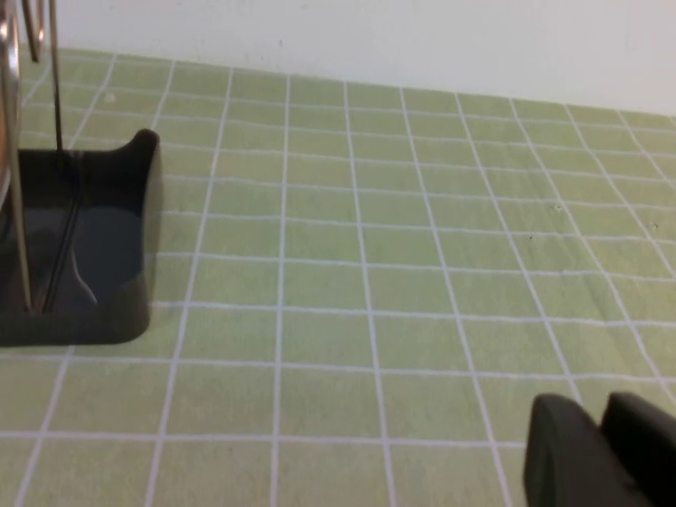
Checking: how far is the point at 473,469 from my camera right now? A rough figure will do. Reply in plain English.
30 centimeters from the camera.
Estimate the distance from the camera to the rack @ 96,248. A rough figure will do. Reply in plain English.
The depth is 39 centimeters.
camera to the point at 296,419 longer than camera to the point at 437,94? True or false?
false
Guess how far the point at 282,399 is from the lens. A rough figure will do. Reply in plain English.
Looks like 32 centimeters.
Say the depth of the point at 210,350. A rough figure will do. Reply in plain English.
34 centimeters.
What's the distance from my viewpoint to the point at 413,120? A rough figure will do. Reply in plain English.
I'd say 55 centimeters.
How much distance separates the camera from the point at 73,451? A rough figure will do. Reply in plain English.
Somewhere near 28 centimeters.
